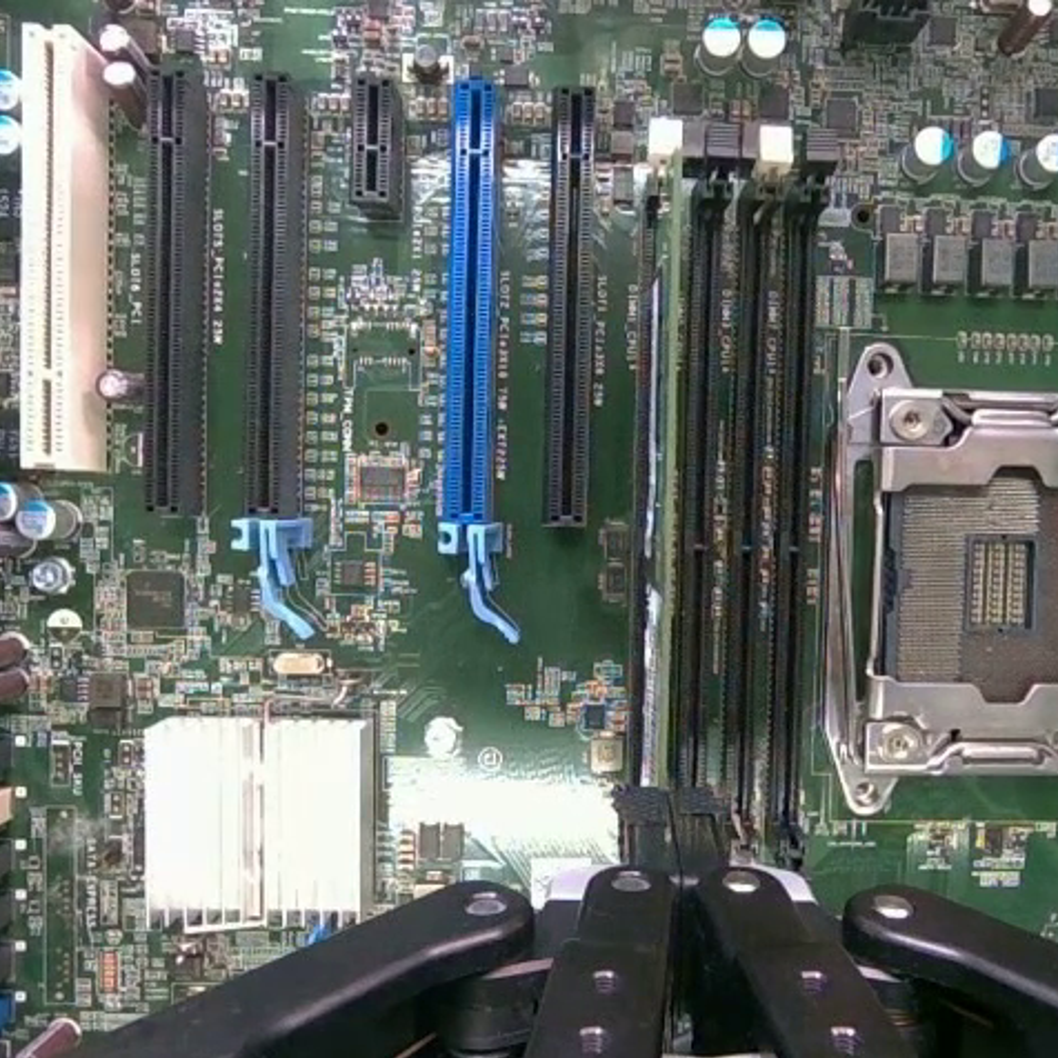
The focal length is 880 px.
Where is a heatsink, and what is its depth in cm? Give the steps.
Pixel: (258, 816)
Endpoints: (145, 821), (365, 821)
Size in pixels = 365 - 145 = 220 px
True size ~ 4.5 cm
Depth = focal length * true size / size in pixels = 880 * 4.5 / 220 = 18.0 cm
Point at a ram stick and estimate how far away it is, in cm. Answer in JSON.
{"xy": [647, 470], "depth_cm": 18.9}
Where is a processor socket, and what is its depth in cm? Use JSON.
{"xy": [1003, 579], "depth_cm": 19.2}
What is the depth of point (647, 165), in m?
0.174
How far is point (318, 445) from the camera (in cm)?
18.7
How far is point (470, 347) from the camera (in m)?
0.183
